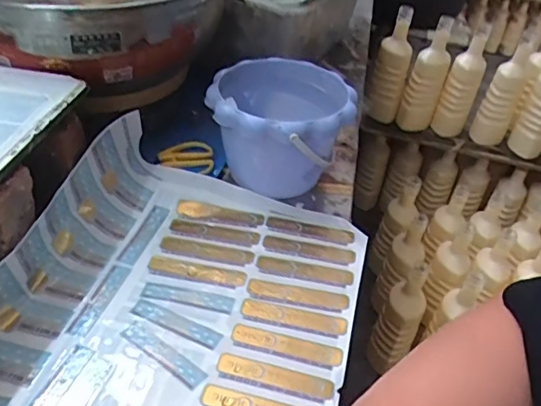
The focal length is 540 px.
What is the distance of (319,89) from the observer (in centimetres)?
60.3

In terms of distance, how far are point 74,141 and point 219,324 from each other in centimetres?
21.0

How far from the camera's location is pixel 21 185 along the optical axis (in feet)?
1.393

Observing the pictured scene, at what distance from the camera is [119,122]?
1.762 feet

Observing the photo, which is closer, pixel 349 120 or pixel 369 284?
pixel 349 120

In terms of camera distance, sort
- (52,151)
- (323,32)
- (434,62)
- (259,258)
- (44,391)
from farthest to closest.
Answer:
(434,62)
(323,32)
(259,258)
(52,151)
(44,391)

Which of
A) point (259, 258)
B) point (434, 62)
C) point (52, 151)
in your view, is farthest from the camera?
point (434, 62)

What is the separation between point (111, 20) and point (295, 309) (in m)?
0.326

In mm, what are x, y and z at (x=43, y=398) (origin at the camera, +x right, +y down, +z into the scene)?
(-167, 144, 395)

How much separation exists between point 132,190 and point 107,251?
7.6 cm

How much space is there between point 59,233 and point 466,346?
1.178ft

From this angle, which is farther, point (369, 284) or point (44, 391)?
point (369, 284)

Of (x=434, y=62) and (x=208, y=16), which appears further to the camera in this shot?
(x=434, y=62)

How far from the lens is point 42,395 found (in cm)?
39.7

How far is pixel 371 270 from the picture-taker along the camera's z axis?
124.6 cm

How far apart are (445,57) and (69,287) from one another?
0.971 meters

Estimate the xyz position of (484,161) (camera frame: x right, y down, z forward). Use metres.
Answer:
(0.530, -0.104, 1.329)

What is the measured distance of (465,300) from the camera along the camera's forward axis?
0.980 meters

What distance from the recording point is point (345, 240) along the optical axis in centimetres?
55.8

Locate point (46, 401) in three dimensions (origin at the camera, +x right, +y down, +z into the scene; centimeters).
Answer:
(-16.4, 14.5, 39.3)

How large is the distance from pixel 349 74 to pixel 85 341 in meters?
0.604

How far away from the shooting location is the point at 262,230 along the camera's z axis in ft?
1.832

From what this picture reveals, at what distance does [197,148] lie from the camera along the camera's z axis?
24.71 inches
